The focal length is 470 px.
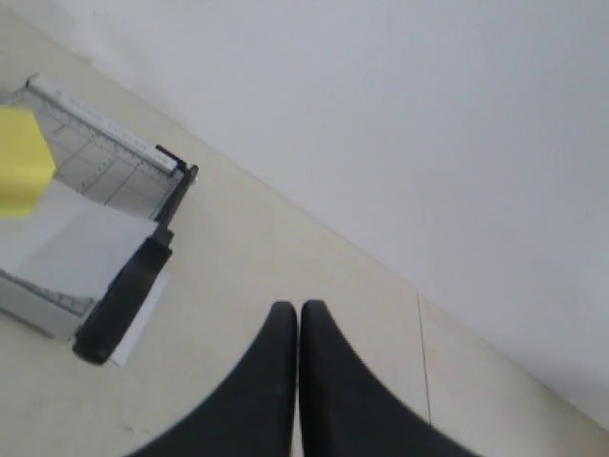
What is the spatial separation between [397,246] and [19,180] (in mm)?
508

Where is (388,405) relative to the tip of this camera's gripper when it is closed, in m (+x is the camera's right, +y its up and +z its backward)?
(0.014, 0.003, 0.047)

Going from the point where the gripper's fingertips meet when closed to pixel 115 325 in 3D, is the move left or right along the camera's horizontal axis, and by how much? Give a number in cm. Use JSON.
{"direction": "left", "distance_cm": 9.1}

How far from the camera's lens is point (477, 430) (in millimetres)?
605

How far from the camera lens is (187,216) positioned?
0.537 metres

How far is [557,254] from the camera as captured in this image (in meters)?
0.661

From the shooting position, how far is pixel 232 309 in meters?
0.484

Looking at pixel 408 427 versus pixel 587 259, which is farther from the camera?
pixel 587 259

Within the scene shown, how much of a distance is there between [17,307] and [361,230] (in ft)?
1.517

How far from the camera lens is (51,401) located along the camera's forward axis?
0.329 m

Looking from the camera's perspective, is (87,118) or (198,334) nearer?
(198,334)

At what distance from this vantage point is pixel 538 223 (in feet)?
2.096

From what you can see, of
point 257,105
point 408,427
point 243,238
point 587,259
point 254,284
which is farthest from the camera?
point 587,259

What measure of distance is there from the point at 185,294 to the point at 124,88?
32.0cm

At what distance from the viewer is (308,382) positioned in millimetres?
90

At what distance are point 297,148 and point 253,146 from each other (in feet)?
0.201

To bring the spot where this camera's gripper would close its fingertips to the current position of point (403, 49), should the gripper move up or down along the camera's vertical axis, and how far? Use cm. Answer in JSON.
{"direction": "up", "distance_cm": 20.8}

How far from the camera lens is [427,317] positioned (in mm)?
707

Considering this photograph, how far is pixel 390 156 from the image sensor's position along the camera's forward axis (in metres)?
0.622

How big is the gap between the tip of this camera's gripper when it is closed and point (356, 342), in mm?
475

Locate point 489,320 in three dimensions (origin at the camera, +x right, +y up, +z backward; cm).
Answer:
(30.0, -18.7, -74.9)

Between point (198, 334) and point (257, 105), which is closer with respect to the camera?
point (198, 334)

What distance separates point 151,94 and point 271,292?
1.024ft

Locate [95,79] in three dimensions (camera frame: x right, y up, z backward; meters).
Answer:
(-0.261, 0.157, -0.607)

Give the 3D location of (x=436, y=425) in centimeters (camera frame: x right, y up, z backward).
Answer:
(16.2, -26.4, -56.3)

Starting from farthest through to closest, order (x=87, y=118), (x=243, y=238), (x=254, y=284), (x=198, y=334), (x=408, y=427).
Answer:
(x=243, y=238) → (x=254, y=284) → (x=87, y=118) → (x=198, y=334) → (x=408, y=427)

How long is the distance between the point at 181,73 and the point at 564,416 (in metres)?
0.792
